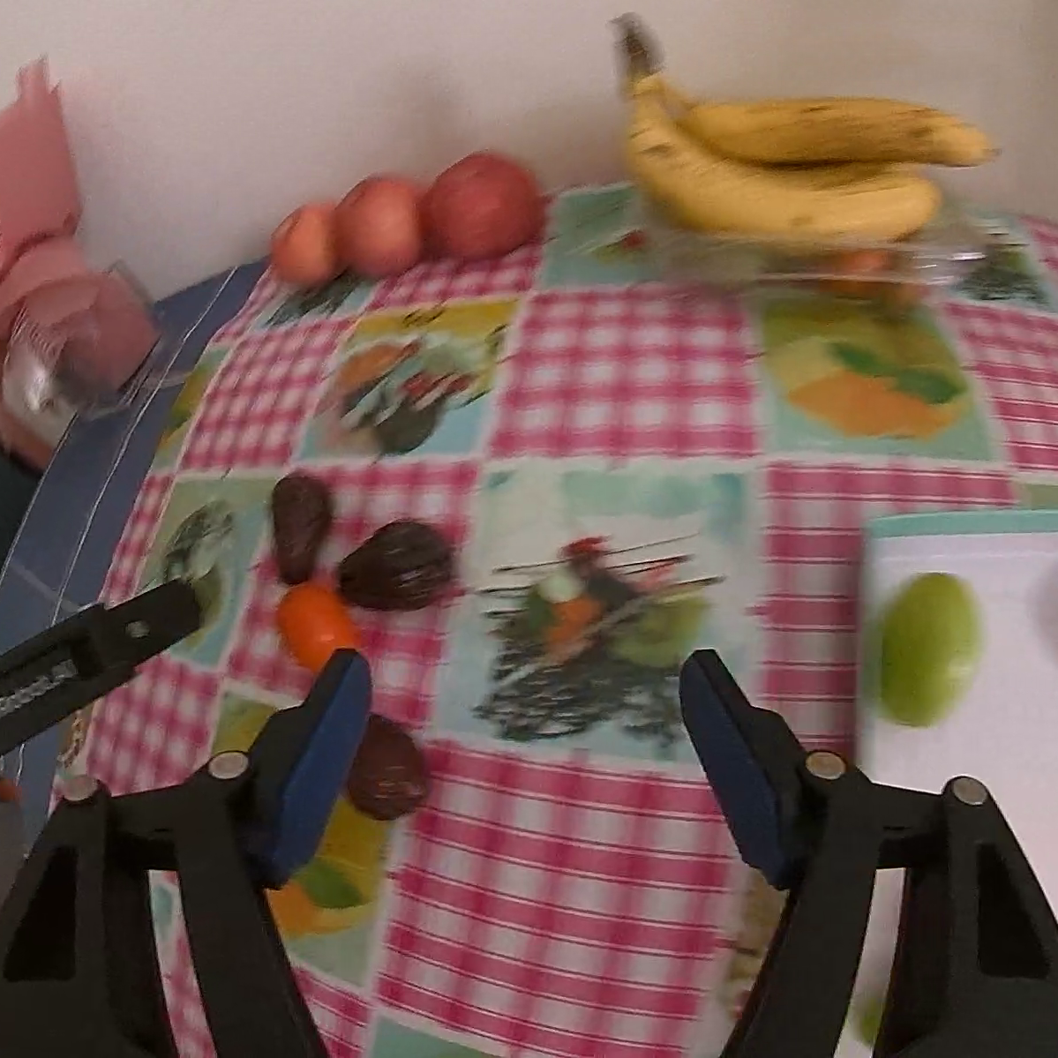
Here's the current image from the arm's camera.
**Question:** will need to grip the avocados, how wide is it
Use centimetres. Answer in a sentence.
**Answer:** The width across the avocados works out to 3.7 centimeters.

**Question:** What is the distance between the camera and the orange in centimetres? Answer in a sentence.
**Answer:** The distance between the lens and the orange is 20.1 centimeters.

**Question:** In this picture, how far from the camera is the green fruit in centimetres? Answer in a sentence.
**Answer:** The green fruit has a depth from the camera of 12.6 centimeters.

**Question:** Camera distance of the avocados in centimetres? Answer in a sentence.
**Answer:** The camera's distance to the avocados comes out to 20.7 centimeters.

